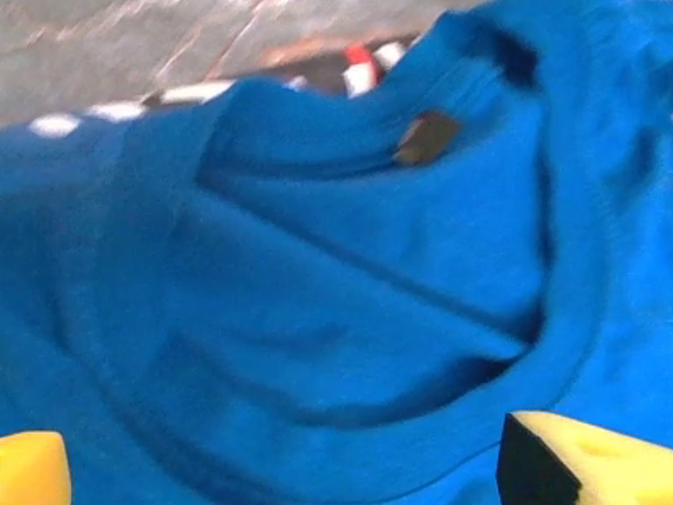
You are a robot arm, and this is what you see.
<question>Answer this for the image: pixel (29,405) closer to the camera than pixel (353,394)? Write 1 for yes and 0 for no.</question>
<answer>1</answer>
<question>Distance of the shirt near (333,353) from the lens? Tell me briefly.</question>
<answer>0.175 metres, roughly.</answer>
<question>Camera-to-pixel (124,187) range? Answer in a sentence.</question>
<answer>That's 0.153 metres.</answer>
